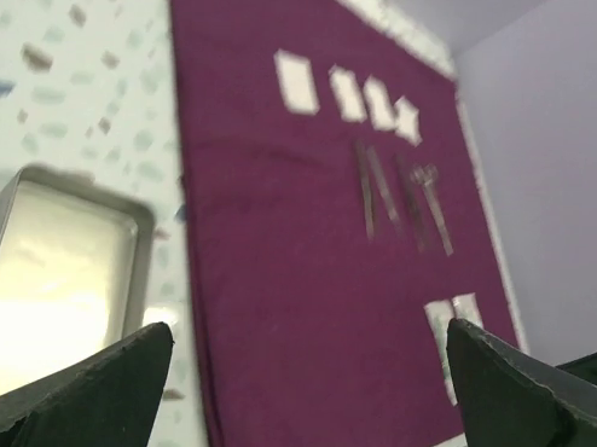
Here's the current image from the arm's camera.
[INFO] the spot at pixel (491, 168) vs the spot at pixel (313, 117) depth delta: 343 mm
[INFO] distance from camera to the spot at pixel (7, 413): 82 mm
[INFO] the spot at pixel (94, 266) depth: 325 mm
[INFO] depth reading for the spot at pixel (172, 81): 424 mm
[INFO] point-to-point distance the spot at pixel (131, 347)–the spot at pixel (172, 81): 347 mm
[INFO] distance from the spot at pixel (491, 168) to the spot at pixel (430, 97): 199 mm
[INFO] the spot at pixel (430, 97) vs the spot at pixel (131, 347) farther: The spot at pixel (430, 97)
